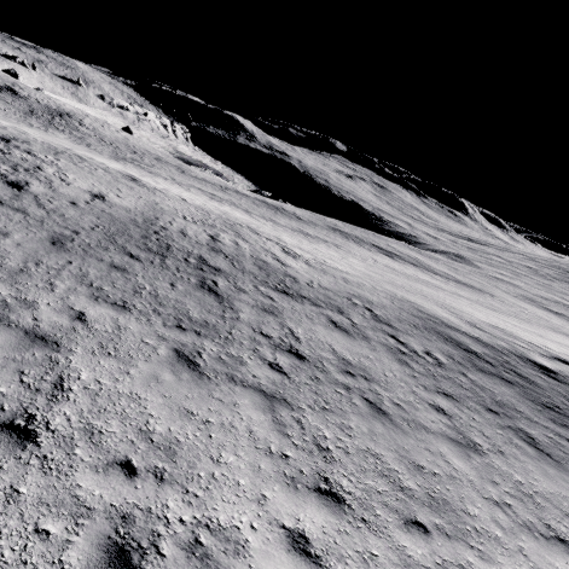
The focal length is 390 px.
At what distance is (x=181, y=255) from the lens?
1292cm

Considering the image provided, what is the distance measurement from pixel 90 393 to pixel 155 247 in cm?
786

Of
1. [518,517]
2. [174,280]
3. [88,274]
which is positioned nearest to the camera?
[518,517]

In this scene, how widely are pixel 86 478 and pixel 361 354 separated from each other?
7.67 meters

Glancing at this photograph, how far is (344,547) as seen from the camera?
4.50 m

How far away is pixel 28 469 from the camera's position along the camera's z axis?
13.4 ft

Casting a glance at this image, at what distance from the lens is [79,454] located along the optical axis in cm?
448

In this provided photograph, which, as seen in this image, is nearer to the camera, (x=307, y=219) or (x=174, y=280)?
(x=174, y=280)

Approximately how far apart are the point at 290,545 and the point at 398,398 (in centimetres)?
526

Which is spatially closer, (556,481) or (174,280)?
(556,481)

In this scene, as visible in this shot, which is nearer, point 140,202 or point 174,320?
point 174,320

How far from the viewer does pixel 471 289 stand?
159 feet

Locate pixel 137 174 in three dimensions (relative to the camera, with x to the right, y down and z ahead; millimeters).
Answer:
(-11669, -8557, 31250)

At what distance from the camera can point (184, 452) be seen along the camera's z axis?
5086mm

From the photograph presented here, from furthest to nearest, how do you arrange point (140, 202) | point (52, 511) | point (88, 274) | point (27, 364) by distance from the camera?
point (140, 202)
point (88, 274)
point (27, 364)
point (52, 511)

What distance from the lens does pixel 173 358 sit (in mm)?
7211

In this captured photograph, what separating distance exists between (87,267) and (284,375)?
5.64 meters

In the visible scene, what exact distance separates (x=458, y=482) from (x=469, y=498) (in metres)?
0.33

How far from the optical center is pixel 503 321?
23.9 m

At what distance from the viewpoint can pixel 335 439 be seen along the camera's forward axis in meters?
6.57

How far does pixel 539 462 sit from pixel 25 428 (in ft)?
32.0

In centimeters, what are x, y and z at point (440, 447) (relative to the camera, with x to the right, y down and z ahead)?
(309, 325, 746)

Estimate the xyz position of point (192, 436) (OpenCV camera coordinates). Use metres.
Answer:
(-1.33, 2.22, 5.43)
